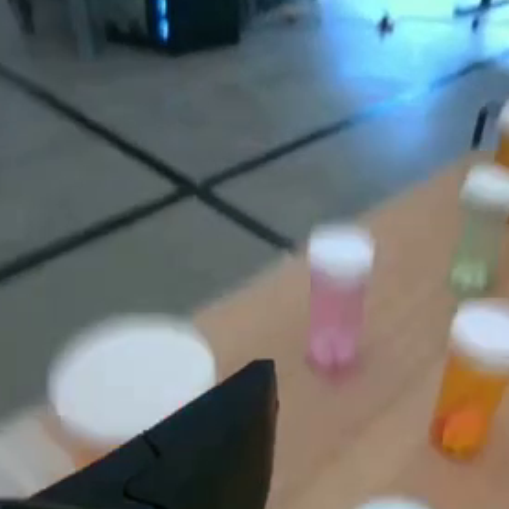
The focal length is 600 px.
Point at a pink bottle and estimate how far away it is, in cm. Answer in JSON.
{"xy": [337, 241], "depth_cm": 24.3}
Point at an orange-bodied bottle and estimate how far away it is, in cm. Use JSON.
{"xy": [489, 328], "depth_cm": 21.1}
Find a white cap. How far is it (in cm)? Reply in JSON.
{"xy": [133, 368], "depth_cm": 17.7}
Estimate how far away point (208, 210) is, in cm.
217.5
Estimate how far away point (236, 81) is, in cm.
308.7
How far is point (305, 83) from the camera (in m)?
3.136
